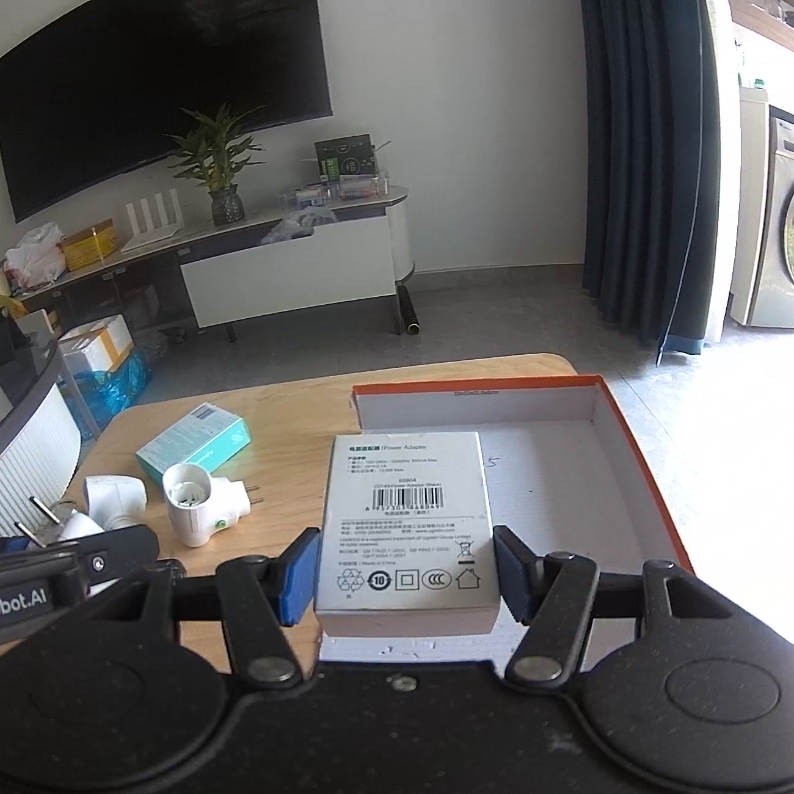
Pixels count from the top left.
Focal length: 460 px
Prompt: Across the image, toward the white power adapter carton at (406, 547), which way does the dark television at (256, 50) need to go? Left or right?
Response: Right

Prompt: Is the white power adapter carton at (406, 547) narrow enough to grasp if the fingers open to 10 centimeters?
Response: Yes

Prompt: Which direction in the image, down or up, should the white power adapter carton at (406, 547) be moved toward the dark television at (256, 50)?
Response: Up

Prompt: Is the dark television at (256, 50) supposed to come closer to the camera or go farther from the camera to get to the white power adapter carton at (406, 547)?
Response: Closer

